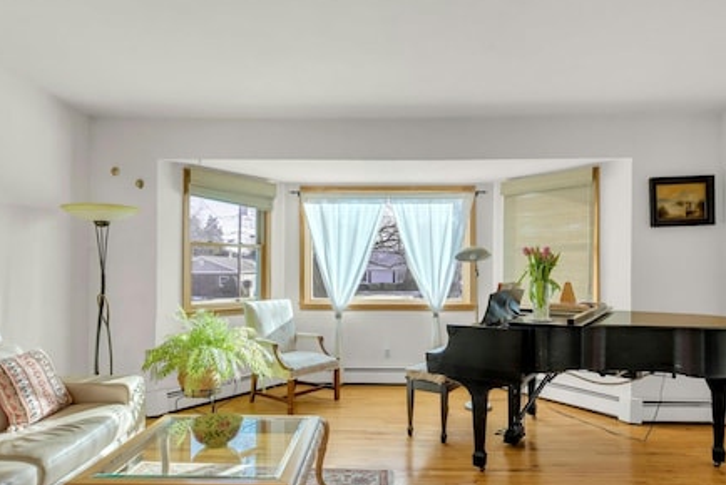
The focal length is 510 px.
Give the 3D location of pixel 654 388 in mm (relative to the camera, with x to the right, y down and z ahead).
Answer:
(2433, 1226, 4169)

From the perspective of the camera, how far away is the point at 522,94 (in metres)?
3.83

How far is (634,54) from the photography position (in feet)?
10.3

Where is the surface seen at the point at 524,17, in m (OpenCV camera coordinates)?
(0.84, -1.16, 2.68)

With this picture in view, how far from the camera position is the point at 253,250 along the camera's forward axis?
5549 millimetres

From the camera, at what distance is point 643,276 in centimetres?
424

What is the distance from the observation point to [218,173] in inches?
196

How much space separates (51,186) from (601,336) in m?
4.07

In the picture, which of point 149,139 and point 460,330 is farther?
point 149,139

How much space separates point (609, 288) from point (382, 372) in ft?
8.08

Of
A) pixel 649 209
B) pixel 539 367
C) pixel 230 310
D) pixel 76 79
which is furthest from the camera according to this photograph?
pixel 230 310

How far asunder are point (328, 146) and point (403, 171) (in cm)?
91

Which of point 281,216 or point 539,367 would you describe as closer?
point 539,367

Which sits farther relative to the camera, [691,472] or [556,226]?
[556,226]

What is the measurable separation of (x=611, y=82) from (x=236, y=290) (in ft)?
12.8

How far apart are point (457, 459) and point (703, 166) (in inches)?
125

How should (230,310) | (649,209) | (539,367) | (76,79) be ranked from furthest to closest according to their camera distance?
(230,310) > (649,209) > (76,79) > (539,367)

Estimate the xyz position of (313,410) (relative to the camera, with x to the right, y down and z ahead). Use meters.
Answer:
(-0.44, 1.52, 4.50)

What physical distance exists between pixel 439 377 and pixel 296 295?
2468mm

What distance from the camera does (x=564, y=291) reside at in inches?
145

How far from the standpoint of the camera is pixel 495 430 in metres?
3.95

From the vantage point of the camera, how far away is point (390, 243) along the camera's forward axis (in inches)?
229

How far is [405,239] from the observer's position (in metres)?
5.61
